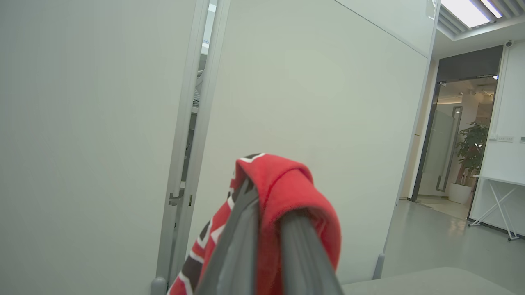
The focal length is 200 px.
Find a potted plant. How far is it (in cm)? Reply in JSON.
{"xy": [471, 151], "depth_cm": 356.7}
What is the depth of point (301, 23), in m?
0.661
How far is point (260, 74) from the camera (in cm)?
63.4
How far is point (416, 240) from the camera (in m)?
1.956
